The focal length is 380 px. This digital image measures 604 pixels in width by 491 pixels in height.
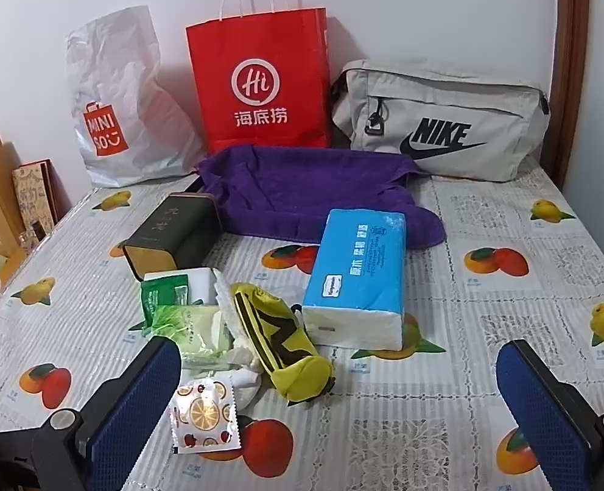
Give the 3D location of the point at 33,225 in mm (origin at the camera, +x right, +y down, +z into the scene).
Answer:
(-682, -42, 768)

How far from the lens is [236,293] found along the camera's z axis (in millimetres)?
313

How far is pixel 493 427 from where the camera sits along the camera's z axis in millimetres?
254

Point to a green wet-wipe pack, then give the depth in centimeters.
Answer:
[198, 334], 30.8 centimeters

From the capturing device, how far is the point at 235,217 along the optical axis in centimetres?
50.0

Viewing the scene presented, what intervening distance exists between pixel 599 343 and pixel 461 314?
6.30 inches

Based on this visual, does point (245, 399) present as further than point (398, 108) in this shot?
No

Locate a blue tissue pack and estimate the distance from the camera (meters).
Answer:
[359,276], 0.339 meters

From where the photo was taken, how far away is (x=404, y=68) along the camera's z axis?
54.0 centimetres

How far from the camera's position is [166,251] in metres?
0.403

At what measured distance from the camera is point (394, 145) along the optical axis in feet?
1.944

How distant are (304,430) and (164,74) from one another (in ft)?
2.419

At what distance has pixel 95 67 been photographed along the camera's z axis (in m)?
0.516

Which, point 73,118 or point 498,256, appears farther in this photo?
point 73,118

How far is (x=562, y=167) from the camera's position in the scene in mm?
676

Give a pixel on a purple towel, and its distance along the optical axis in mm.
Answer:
(307, 190), 587 mm

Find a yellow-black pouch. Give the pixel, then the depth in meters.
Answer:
(280, 343), 0.293 meters

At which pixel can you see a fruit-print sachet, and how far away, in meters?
(204, 416), 0.286 meters

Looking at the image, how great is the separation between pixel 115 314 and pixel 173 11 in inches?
23.60

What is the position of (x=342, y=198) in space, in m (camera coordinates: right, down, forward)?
(0.060, -0.071, 0.557)

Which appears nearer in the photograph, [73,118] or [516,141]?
[516,141]

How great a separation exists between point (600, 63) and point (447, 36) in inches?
12.47
